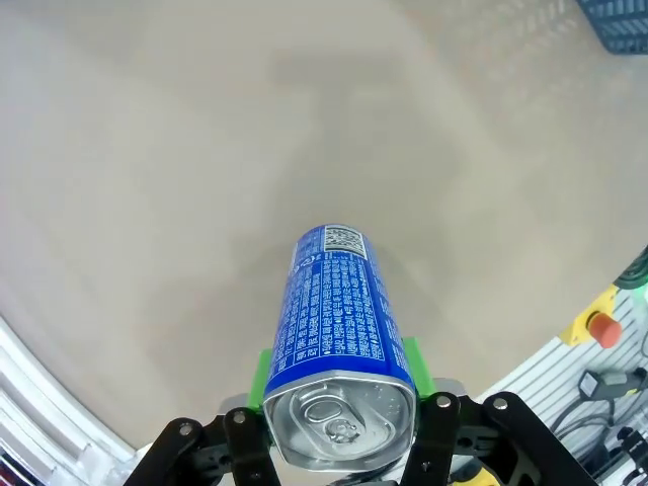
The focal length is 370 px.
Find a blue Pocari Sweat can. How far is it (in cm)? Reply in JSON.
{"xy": [340, 392], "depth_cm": 10.3}
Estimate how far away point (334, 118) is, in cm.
22.6
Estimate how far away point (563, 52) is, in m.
0.210
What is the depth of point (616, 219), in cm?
25.9
